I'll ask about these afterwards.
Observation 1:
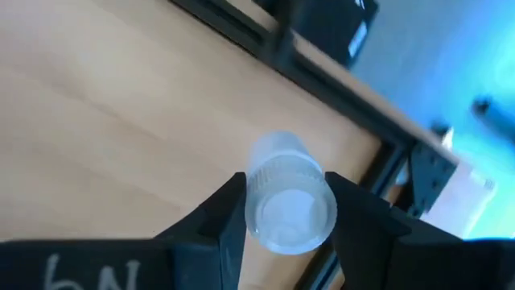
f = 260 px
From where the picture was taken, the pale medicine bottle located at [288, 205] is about 8.3 centimeters away.
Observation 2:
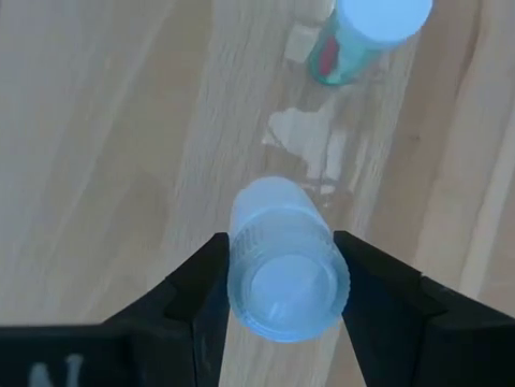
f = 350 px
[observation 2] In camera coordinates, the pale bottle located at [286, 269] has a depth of 8.4 centimeters.
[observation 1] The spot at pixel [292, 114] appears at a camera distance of 24.0 centimeters.
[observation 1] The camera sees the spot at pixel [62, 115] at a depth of 19.7 centimeters.
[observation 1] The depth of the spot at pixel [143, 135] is 21.4 centimeters.
